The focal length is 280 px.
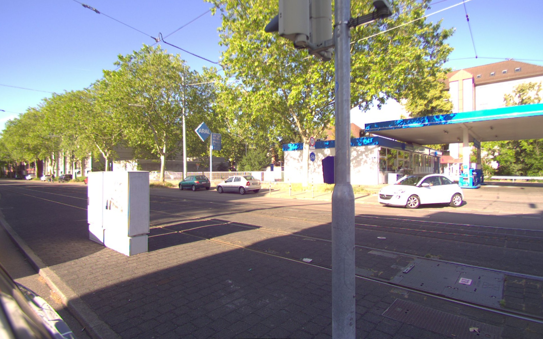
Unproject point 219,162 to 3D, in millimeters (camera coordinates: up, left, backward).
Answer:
(1218, 9901, -58291)

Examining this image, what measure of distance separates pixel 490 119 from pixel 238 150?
49169 millimetres

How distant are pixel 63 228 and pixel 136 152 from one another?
65.0 m

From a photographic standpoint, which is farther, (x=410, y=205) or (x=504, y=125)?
(x=504, y=125)

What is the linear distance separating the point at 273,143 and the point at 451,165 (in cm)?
3789

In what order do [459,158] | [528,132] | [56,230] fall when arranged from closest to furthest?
[56,230] < [528,132] < [459,158]

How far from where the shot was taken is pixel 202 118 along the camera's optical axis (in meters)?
35.0

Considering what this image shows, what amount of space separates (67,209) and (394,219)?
12.2 m

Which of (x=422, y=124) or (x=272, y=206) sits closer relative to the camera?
(x=272, y=206)

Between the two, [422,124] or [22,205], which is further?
[422,124]

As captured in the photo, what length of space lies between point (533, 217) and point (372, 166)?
14117mm

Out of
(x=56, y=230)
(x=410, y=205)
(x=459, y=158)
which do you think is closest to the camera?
(x=56, y=230)

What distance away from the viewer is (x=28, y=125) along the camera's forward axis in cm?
6031

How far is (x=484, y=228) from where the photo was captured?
678cm

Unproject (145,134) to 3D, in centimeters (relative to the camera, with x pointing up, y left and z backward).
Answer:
(407, 1478, -3432)

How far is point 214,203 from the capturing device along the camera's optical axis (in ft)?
43.5

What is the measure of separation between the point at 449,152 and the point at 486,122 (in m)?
40.7

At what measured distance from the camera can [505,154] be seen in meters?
43.4

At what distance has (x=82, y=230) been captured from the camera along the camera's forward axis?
6859 millimetres

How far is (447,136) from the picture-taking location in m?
26.4

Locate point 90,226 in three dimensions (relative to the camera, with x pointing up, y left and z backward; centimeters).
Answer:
(-148, 461, -736)

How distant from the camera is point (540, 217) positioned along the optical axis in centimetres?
881

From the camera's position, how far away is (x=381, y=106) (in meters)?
20.6
